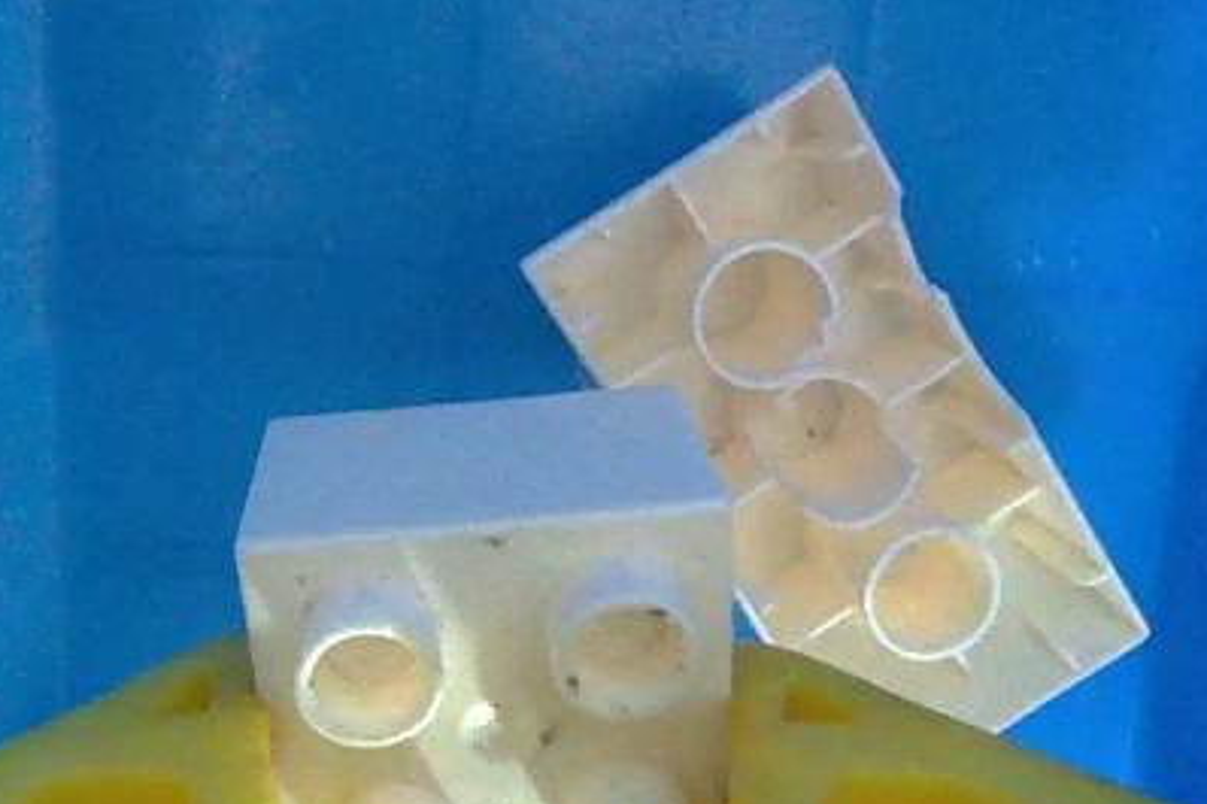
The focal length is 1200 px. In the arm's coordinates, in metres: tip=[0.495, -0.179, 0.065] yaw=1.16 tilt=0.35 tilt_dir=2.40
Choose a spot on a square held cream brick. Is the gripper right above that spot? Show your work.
Square held cream brick: at (483, 629)
Where the gripper would land: (505, 718)
Gap right in the picture ~ -0.004 m
Gap up in the picture ~ 0.016 m
Picture right, in the arm's axes = (cos(yaw), sin(yaw)) = (cos(1.16), sin(1.16)) = (0.399, 0.917)
Picture up, in the arm's axes = (-sin(yaw), cos(yaw)) = (-0.917, 0.399)
Move = gap right * picture right + gap up * picture up = -0.004 * (0.399, 0.917) + 0.016 * (-0.917, 0.399) = (-0.016, 0.003) m
New position = tip + move = (0.495, -0.179) + (-0.016, 0.003) = (0.479, -0.176) m
Length of the move = sqrt((-0.016)**2 + 0.003**2) = 0.016 m
Lined up (within 0.02 m)? 0.016 < 0.02, so yes
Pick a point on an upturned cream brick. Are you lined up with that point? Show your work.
Upturned cream brick: at (832, 447)
Where the gripper would land: (505, 718)
Gap right in the picture ~ 0.032 m
Gap up in the picture ~ 0.017 m
Picture right, in the arm's axes = (cos(yaw), sin(yaw)) = (cos(1.16), sin(1.16)) = (0.399, 0.917)
Picture up, in the arm's axes = (-sin(yaw), cos(yaw)) = (-0.917, 0.399)
Move = gap right * picture right + gap up * picture up = 0.032 * (0.399, 0.917) + 0.017 * (-0.917, 0.399) = (-0.003, 0.036) m
New position = tip + move = (0.495, -0.179) + (-0.003, 0.036) = (0.492, -0.143) m
Length of the move = sqrt((-0.003)**2 + 0.036**2) = 0.036 m
Lined up (within 0.02 m)? 0.036 >= 0.02, so no
